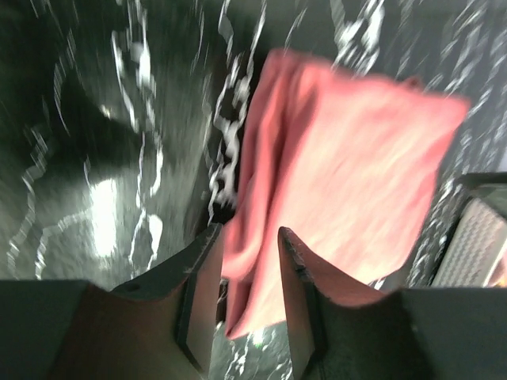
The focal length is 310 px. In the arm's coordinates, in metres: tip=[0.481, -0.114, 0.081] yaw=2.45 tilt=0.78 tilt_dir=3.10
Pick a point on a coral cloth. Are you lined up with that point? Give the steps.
Coral cloth: at (344, 150)
Going straight down, the gripper lands at: (183, 186)
Gap right in the picture ≈ 0.116 m
Gap up in the picture ≈ 0.014 m
Picture right, in the arm's axes = (cos(yaw), sin(yaw)) = (cos(2.45), sin(2.45)) = (-0.770, 0.638)
Picture up, in the arm's axes = (-sin(yaw), cos(yaw)) = (-0.638, -0.770)
Move = gap right * picture right + gap up * picture up = 0.116 * (-0.770, 0.638) + 0.014 * (-0.638, -0.770) = (-0.098, 0.063) m
Goal = tip + move = (0.481, -0.114) + (-0.098, 0.063) = (0.383, -0.051) m
Distance to move = sqrt((-0.098)^2 + 0.063^2) = 0.117 m
Lined up (within 0.02 m)? 0.117 >= 0.02, so no
